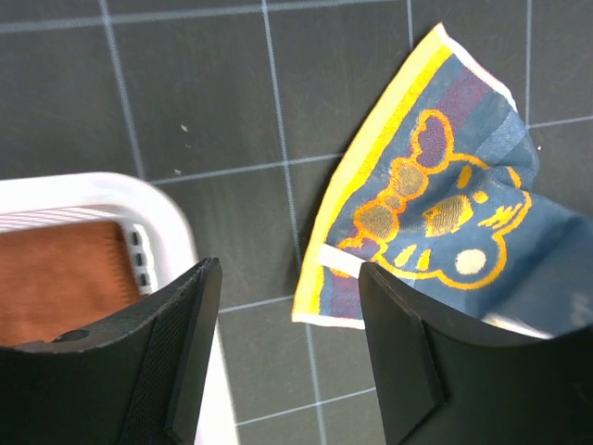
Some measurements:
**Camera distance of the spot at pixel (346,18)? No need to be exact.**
263mm

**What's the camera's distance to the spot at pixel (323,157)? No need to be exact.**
281mm

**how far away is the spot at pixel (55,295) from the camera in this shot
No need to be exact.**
239mm

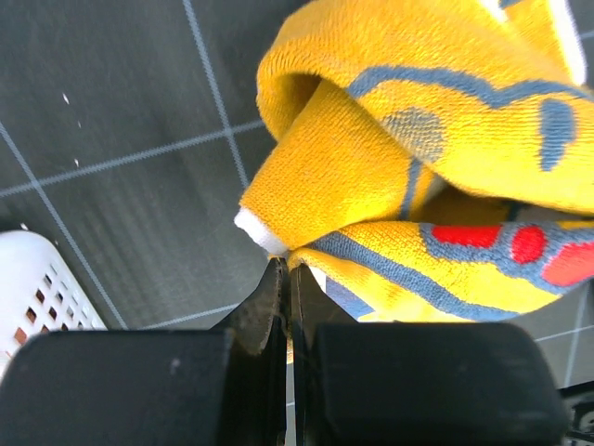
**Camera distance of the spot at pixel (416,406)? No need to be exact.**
30mm

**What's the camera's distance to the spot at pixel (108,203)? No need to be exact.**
196mm

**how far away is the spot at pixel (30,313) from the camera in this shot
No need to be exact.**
149mm

